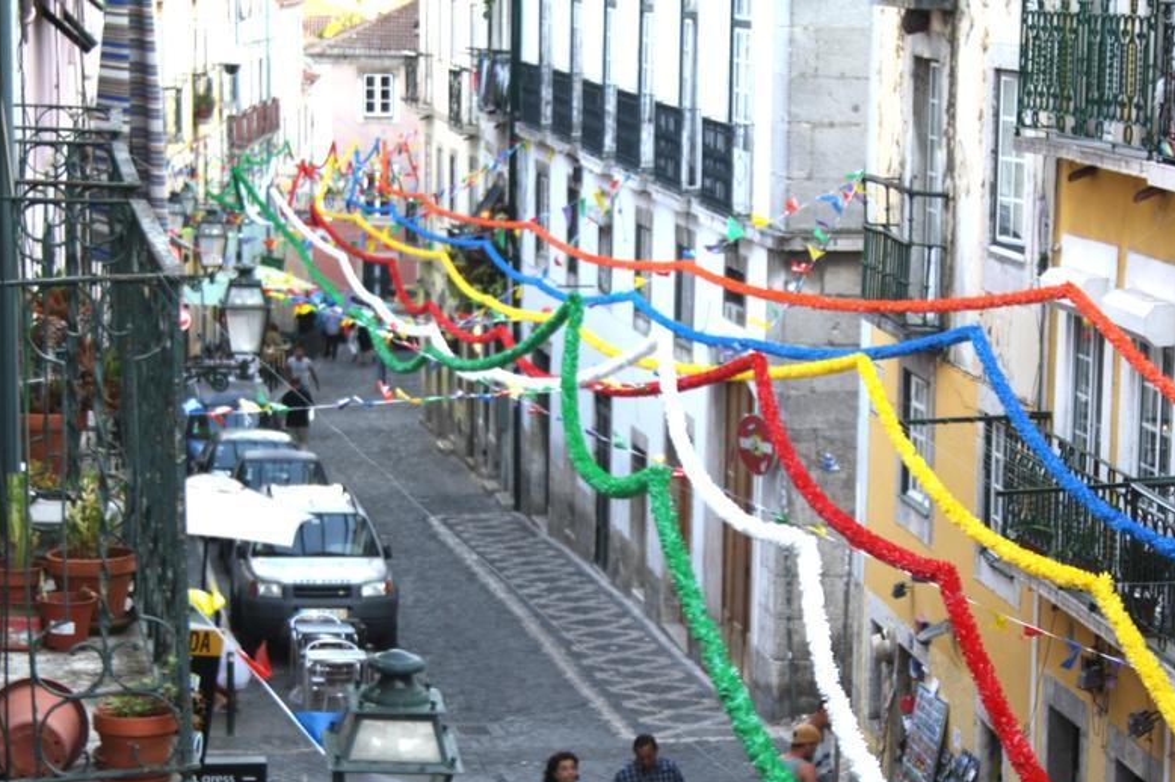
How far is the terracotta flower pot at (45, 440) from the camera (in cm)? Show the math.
Edge pixels: (45, 412), (45, 462)
Real size ≈ 18.9 cm
Size in pixels = 462 − 412 = 50 px
Focal length ≈ 2820 px
Depth = focal length × real size ÷ size in pixels = 2820 × 18.9 ÷ 50 = 1066.0 cm
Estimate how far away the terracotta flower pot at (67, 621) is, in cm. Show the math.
Edge pixels: (67, 591), (67, 651)
Real size ≈ 18.7 cm
Size in pixels = 651 − 591 = 60 px
Depth = focal length × real size ÷ size in pixels = 2820 × 18.7 ÷ 60 = 878.9 cm
